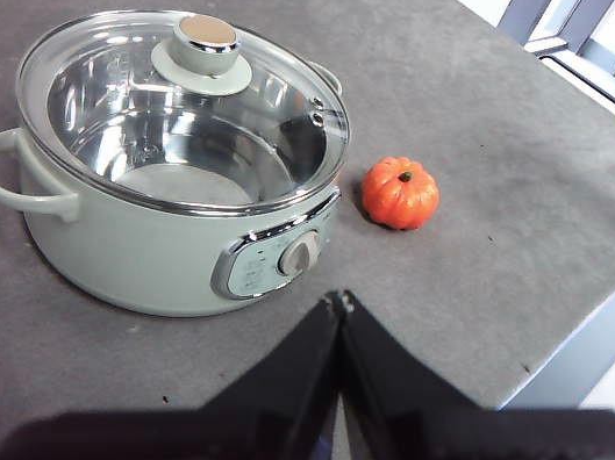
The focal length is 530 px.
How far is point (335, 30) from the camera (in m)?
0.860
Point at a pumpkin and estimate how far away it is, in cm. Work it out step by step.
Pixel: (400, 193)
Opposite edges: (360, 193), (438, 193)
Span in the image = 438 − 360 = 78 px
True span ≈ 8.3 cm
Distance from the camera = focal length × true span ÷ span in the image = 530 × 8.3 ÷ 78 = 56.4 cm
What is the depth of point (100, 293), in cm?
39.2
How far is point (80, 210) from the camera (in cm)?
33.8
